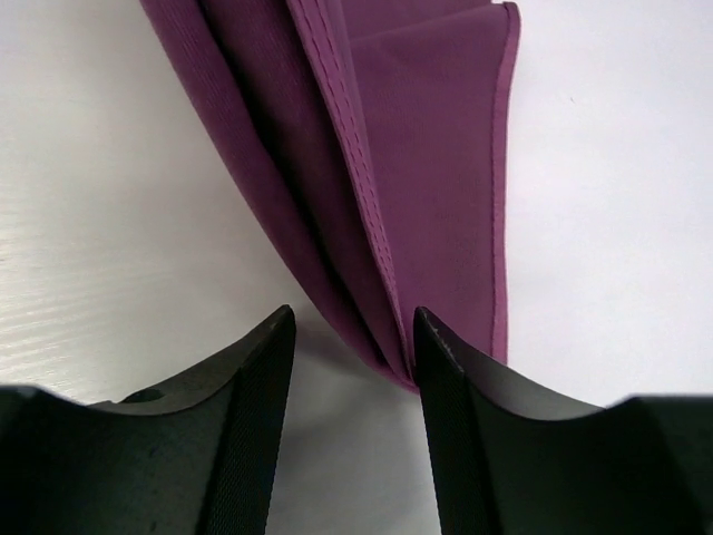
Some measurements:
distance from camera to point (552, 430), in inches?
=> Approximately 1.7 in.
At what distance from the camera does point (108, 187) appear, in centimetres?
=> Estimated at 14.7 cm.
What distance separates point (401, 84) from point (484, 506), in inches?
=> Close to 7.3 in.
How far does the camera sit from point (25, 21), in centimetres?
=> The depth is 15.4 cm.
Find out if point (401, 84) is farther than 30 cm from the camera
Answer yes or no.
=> no
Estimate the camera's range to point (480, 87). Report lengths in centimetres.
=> It's about 23.1 cm away.
